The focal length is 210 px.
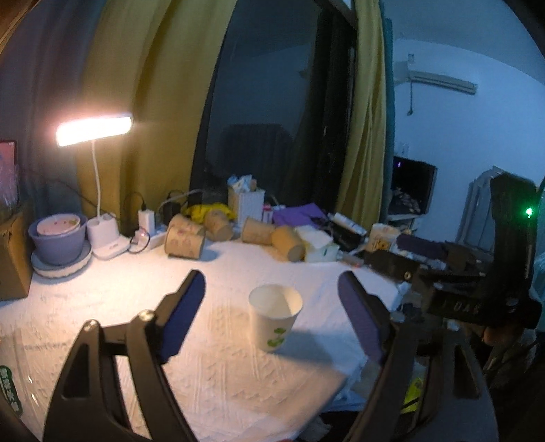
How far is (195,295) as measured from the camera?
98 millimetres

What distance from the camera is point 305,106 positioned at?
114.1 cm

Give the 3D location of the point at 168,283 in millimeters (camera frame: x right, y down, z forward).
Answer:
(-201, 122, 365)

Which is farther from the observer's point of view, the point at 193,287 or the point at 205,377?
the point at 205,377

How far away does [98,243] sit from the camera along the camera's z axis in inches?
15.05

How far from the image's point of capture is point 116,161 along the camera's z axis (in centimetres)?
39.1

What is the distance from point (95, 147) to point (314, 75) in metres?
1.28

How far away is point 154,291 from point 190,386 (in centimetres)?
20.6

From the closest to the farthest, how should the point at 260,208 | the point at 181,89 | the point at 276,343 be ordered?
the point at 276,343, the point at 181,89, the point at 260,208

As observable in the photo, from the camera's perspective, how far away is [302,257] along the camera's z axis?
0.52m

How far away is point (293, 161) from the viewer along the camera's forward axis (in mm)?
1198

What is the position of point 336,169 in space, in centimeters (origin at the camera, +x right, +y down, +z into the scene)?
(38.6, -31.3, 121.7)

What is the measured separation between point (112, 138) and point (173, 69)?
0.763 feet

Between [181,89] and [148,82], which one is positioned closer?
[148,82]

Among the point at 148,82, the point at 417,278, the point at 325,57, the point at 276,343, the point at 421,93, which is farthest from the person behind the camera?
the point at 421,93

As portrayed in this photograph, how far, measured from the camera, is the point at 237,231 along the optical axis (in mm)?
657

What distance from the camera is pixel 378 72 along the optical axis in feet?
3.32

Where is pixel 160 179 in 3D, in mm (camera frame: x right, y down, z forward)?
(-310, -116, 523)

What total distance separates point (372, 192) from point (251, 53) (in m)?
1.01

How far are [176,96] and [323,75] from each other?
3.361 ft

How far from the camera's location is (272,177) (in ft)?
3.52

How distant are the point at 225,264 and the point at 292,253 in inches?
6.27

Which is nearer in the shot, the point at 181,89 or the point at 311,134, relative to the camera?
the point at 181,89
